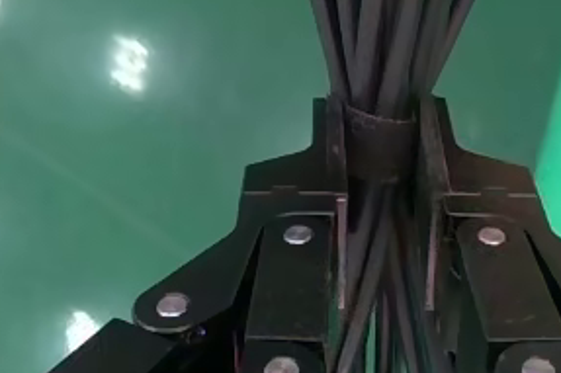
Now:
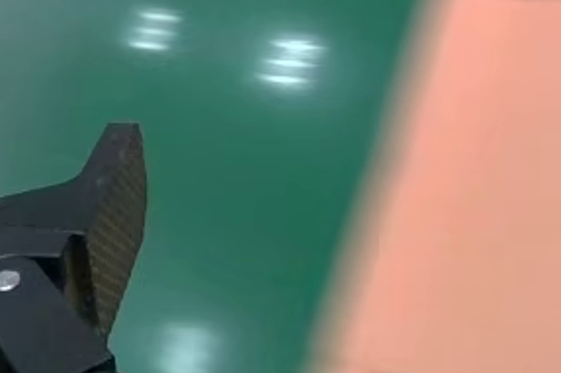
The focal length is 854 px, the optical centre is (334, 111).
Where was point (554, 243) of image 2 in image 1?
out of view
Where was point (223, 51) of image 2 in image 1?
out of view
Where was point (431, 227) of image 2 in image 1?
out of view
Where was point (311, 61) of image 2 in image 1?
out of view
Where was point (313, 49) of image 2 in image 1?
out of view
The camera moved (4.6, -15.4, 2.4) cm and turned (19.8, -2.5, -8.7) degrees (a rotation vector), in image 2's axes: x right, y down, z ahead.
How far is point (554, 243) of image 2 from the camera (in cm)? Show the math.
Same point in image 1: out of view, so can't triangulate
Depth by eye: about 42.4 cm
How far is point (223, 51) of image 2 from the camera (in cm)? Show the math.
Same point in image 1: out of view, so can't triangulate
Depth by eye: about 67.9 cm
